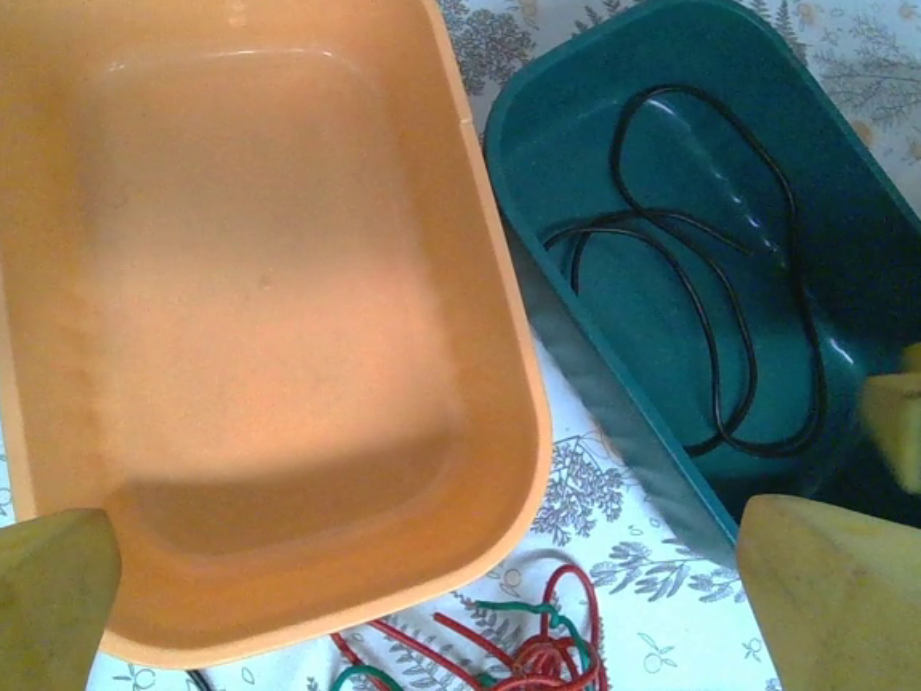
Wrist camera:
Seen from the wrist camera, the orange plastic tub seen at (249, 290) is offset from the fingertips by 7.1 centimetres left.
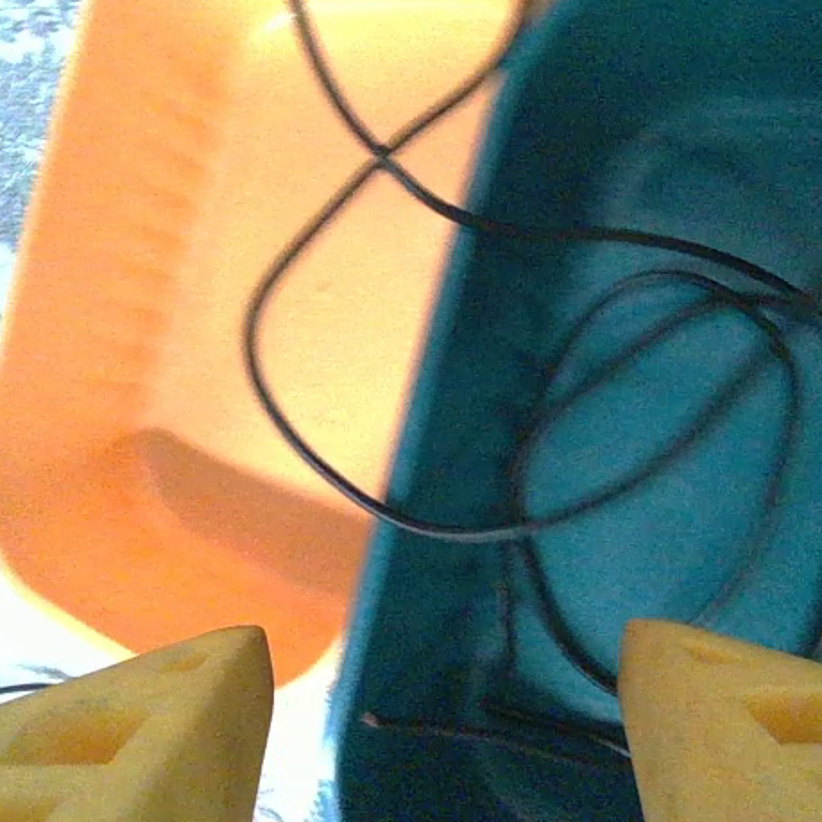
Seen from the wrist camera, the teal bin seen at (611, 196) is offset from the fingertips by 5.2 centimetres right.
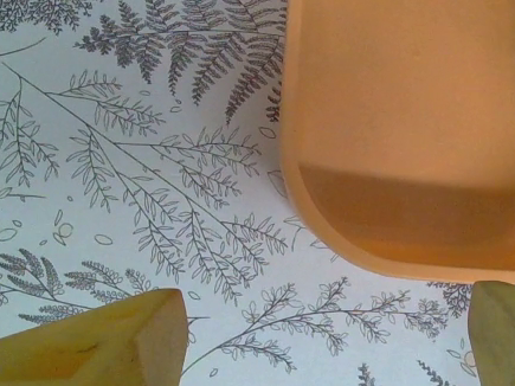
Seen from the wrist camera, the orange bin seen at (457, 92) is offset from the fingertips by 7.6 centimetres right.
